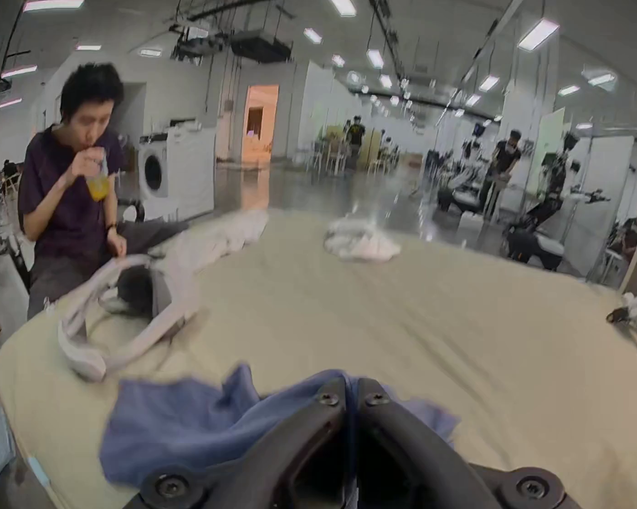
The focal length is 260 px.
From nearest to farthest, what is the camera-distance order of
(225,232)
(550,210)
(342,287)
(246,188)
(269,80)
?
1. (342,287)
2. (225,232)
3. (550,210)
4. (246,188)
5. (269,80)

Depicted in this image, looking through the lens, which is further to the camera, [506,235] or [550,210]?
[506,235]

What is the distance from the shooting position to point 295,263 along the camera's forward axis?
2.347 ft

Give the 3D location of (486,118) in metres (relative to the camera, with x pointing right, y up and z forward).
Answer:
(4.229, 3.671, 5.173)

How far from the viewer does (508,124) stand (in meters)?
4.075

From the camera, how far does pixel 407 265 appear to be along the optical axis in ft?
2.503

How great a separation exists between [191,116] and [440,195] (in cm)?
649.2

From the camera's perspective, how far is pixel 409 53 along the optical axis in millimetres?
5363

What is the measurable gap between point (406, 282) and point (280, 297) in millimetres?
336

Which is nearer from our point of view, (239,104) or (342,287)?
(342,287)

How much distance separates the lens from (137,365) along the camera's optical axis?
0.340 metres

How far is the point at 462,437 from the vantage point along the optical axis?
0.862 ft

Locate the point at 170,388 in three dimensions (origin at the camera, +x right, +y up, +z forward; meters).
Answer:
(-0.225, -0.190, 0.310)

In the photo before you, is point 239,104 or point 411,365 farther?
point 239,104

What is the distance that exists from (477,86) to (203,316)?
774.7 centimetres

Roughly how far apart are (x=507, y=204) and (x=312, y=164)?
178.50 inches

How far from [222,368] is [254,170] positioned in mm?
5812

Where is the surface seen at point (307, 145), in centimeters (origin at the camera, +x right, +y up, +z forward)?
(-34.6, 297.9, 669.3)

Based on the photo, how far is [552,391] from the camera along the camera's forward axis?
0.993 feet

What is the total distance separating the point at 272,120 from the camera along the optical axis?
257.72 inches

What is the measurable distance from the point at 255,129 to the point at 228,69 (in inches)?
79.14

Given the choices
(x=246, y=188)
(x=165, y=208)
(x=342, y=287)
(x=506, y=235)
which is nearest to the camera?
(x=342, y=287)

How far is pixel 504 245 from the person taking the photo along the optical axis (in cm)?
251.8
